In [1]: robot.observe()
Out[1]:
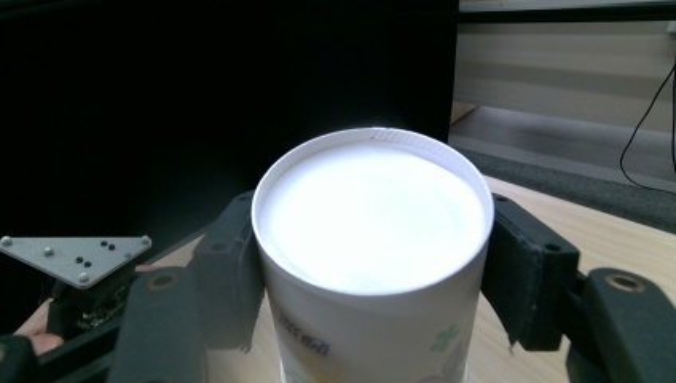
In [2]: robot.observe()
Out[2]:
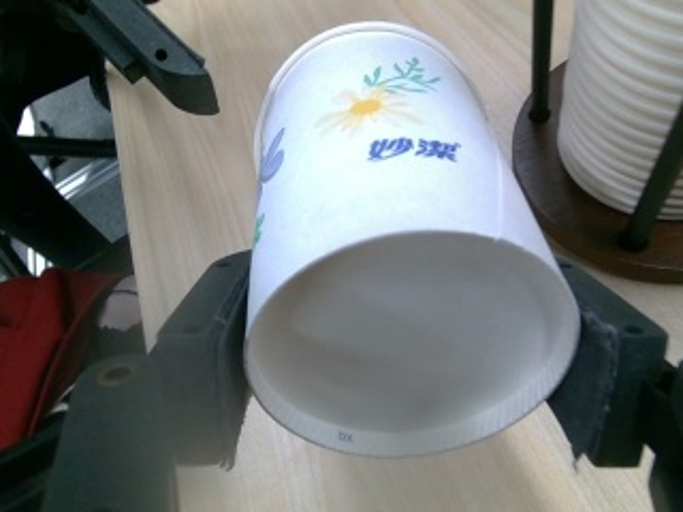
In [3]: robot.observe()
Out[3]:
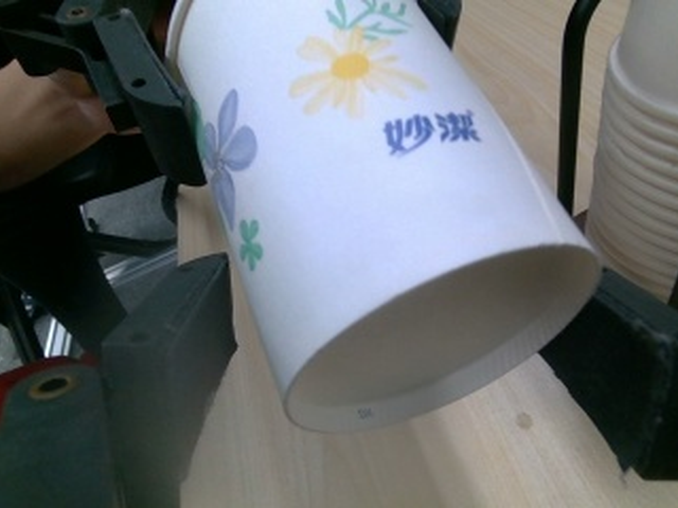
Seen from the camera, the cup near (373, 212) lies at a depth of 4.9 cm.
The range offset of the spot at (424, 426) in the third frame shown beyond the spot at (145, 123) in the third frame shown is 11.5 cm.
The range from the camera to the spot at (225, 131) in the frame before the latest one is 26.5 cm.
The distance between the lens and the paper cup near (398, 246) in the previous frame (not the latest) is 5.4 cm.
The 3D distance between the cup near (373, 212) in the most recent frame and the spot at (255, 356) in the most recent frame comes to 20.7 cm.
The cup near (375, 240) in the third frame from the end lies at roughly 7.7 cm from the camera.
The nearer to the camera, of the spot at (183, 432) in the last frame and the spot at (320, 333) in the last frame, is the spot at (320, 333) in the last frame.
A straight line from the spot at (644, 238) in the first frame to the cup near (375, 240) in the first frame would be 46.3 cm long.
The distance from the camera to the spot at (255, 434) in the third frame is 21.4 cm.
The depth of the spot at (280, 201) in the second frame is 6.8 cm.
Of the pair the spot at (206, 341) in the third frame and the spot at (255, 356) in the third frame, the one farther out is the spot at (255, 356) in the third frame.
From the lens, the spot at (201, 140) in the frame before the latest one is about 26.8 cm away.
